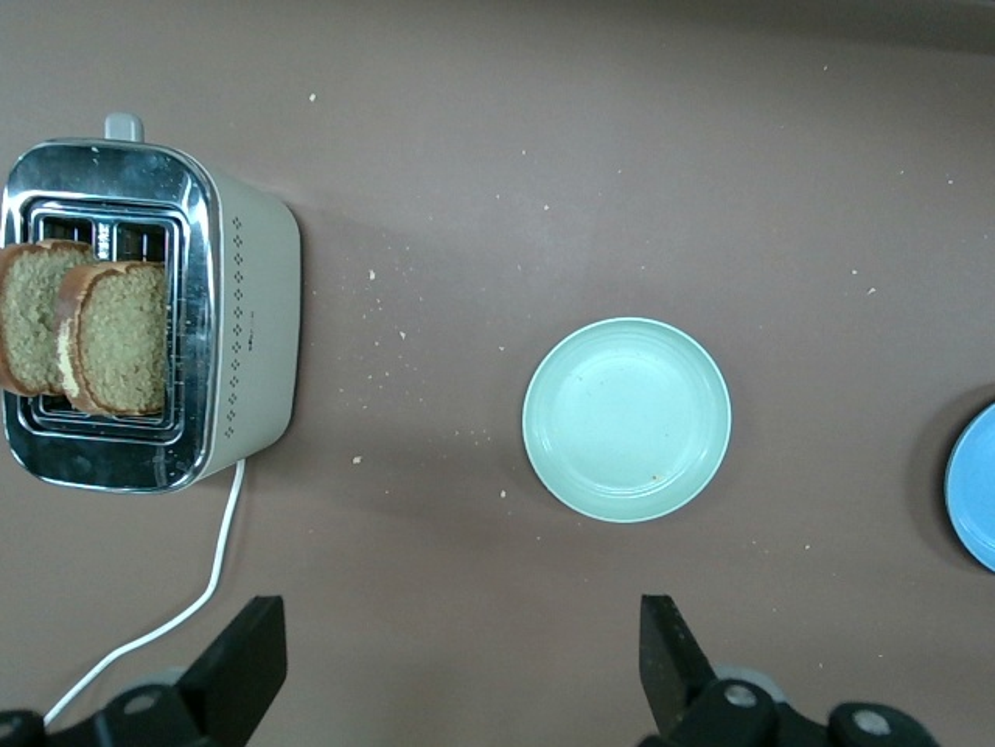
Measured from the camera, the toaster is 41 centimeters away.
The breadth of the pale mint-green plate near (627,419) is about 20 centimeters.
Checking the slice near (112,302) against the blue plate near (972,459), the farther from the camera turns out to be the blue plate.
